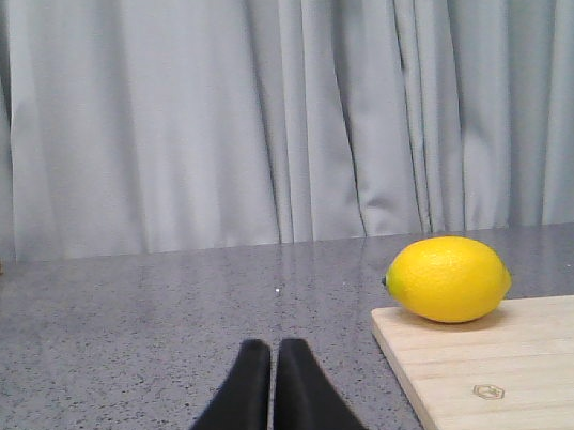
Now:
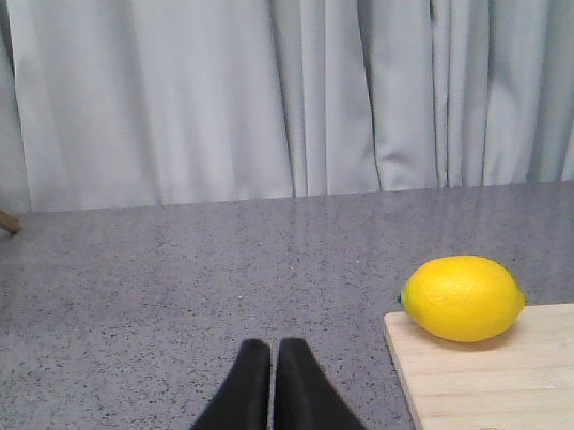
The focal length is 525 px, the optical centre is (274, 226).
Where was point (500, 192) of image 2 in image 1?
[483, 233]
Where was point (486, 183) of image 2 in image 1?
[469, 227]
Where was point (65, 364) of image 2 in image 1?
[34, 367]
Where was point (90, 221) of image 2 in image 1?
[73, 266]
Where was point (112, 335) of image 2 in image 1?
[87, 344]
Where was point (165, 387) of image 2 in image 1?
[139, 380]
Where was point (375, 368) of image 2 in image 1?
[363, 357]
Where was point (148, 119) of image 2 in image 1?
[137, 167]
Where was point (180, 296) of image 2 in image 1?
[160, 314]
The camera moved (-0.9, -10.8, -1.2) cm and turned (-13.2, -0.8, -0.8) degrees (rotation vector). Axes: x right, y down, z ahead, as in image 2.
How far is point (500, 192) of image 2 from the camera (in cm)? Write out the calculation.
In image 1: (483, 233)
Lens distortion: small
With the camera's turn undone = (483, 233) rotated by (13.2, 0.8, 0.8) degrees = (497, 113)
Parallax in y = 113 - 192 = -79 px
Pixels from centre = 113 - 226 = -113 px
Depth = (focal length × move down - pixels from centre × move ahead) / parallax = (525 × (-10.8) - (-113) × (-1.2)) / (-79) = (-5670 - 135.6) / (-79) = -5805.6 / (-79) = 73.5 cm
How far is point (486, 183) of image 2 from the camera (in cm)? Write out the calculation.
In image 1: (469, 227)
Lens distortion: small
With the camera's turn undone = (469, 227) rotated by (13.2, 0.8, 0.8) degrees = (483, 106)
Parallax in y = 106 - 183 = -77 px
Pixels from centre = 106 - 226 = -120 px
Depth = (focal length × move down - pixels from centre × move ahead) / parallax = (525 × (-10.8) - (-120) × (-1.2)) / (-77) = (-5670 - 144) / (-77) = -5814 / (-77) = 75.5 cm
